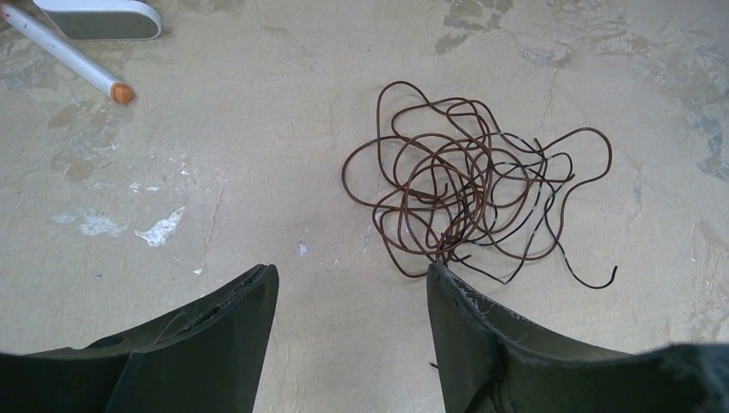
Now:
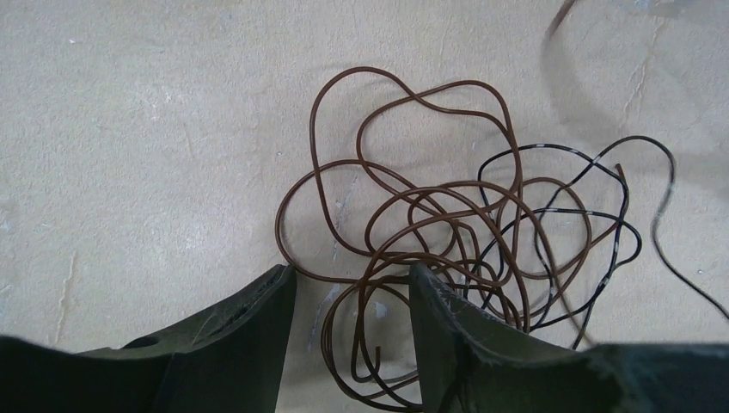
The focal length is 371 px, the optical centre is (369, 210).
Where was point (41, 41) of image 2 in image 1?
[211, 73]
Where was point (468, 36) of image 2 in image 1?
[448, 75]
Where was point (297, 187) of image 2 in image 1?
[354, 153]
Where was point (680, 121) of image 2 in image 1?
[575, 122]
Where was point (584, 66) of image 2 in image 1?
[515, 91]
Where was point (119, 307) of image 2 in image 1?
[247, 221]
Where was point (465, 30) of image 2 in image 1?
[446, 72]
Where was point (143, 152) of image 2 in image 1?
[265, 132]
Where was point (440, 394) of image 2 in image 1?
on the gripper
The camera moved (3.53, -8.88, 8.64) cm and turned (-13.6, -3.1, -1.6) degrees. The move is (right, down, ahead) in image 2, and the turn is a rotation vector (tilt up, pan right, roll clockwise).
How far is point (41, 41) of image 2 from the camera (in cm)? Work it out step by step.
Match in image 1: (211, 73)
Lens distortion: small
Without the rotation = (211, 73) rotated by (13.6, 3.1, 1.6) degrees = (221, -39)
Disparity in x = 221 − 41 = 180 px
Pixels from centre = 221 − 369 = -148 px
Depth = (focal length × move right − pixels from centre × move ahead) ÷ disparity = (371 × 3.53 − (-148) × 8.64) ÷ 180 = (1309.63 − (-1278.72)) ÷ 180 = 2588.35 ÷ 180 = 14.4 cm
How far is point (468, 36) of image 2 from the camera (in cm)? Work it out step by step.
Match in image 1: (448, 75)
Lens distortion: small
Without the rotation = (448, 75) rotated by (13.6, 3.1, 1.6) degrees = (487, -36)
Disparity in y = -36 − 36 = -72 px
Pixels from centre = -36 − 210 = -246 px
Depth = (focal length × move down − pixels from centre × move ahead) ÷ disparity = (371 × (-8.88) − (-246) × 8.64) ÷ (-72) = (-3294.48 − (-2125.44)) ÷ (-72) = -1169.04 ÷ (-72) = 16.2 cm
